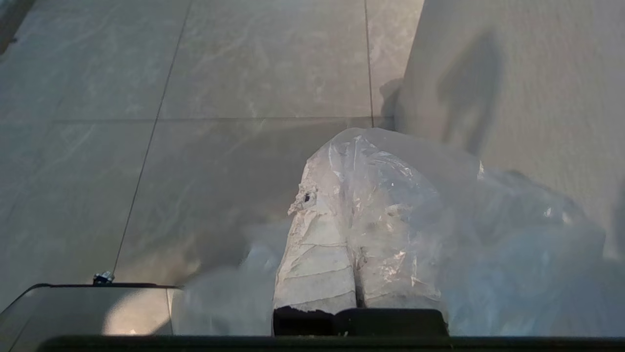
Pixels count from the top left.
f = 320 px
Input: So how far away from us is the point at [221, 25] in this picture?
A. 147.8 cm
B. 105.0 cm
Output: B.
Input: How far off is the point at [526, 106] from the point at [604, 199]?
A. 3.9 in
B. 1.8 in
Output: A.
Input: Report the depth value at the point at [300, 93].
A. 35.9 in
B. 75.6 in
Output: A.
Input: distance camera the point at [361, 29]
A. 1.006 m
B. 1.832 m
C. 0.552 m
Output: A.
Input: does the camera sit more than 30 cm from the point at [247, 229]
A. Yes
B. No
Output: A.
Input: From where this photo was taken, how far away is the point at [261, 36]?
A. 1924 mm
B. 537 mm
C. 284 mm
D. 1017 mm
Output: D.
